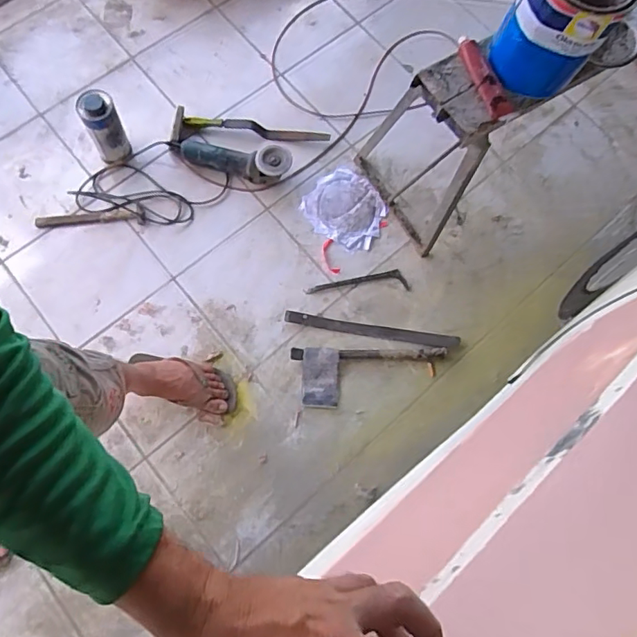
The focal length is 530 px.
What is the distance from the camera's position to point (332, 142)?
1.493m

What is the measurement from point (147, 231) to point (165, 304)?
212 millimetres

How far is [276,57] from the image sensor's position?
5.154 feet

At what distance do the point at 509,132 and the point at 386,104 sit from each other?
380 millimetres

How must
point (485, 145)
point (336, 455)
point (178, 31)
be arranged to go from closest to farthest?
point (485, 145)
point (336, 455)
point (178, 31)

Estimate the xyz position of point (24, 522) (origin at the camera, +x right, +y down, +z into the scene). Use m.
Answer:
(-0.164, 0.113, 0.293)

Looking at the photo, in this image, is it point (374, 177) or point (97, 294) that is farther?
point (374, 177)

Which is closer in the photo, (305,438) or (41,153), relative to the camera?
(305,438)

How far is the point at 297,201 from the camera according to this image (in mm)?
1426

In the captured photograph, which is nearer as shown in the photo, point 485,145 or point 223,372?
point 485,145

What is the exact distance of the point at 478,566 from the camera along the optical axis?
0.453 metres

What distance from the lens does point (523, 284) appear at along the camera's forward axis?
143.5 centimetres

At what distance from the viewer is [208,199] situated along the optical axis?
1415 millimetres

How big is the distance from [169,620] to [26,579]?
3.460 ft

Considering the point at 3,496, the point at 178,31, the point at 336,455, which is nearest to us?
the point at 3,496

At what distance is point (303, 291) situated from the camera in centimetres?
137.3

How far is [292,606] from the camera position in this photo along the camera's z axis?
32.9cm

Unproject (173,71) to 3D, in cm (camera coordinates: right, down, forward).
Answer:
(-44.0, -74.9, 153.5)

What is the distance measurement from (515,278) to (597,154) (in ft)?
1.675

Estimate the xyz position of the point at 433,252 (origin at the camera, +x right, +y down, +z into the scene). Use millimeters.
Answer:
(306, -180, 1445)

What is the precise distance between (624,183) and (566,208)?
195 mm

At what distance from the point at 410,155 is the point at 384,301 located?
468 millimetres

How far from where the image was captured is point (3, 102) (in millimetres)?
1493
